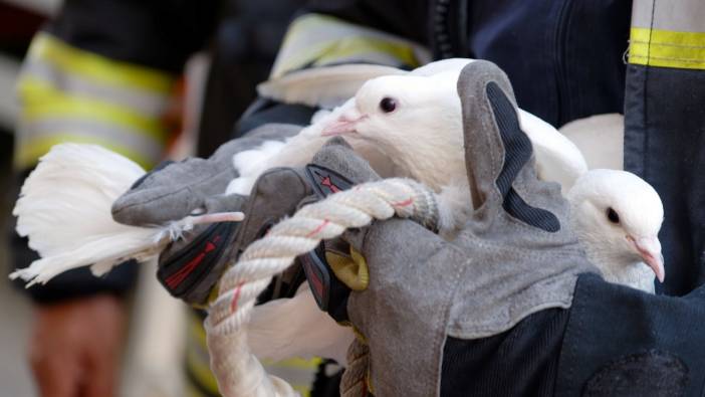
How wide should I open the fingers to get around the white pigeon at (386,156) in inches? Format: JSON
=> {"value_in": 4.4}
Roughly how long would you say the white pigeon at (386,156) is in inches? Format: JSON
=> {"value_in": 11.7}
